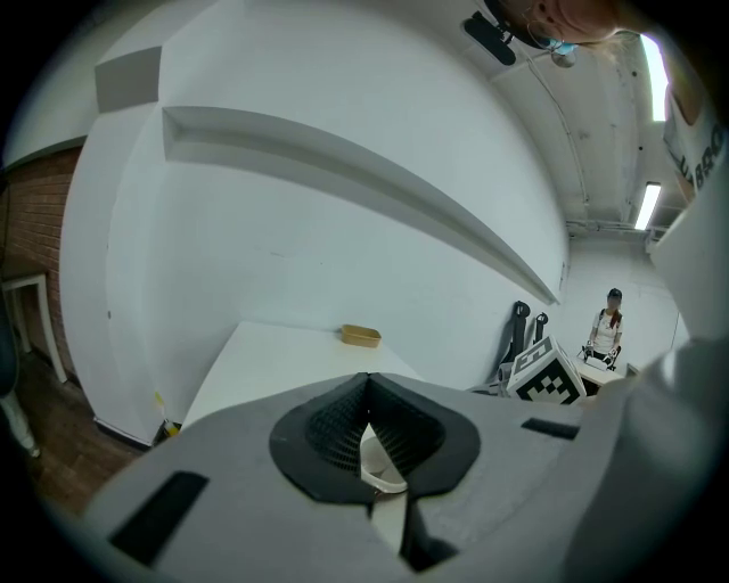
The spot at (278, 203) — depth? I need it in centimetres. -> 58.7 centimetres
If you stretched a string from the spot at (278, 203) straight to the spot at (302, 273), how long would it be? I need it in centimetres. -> 29.8 centimetres
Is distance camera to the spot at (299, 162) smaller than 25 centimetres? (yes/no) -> no
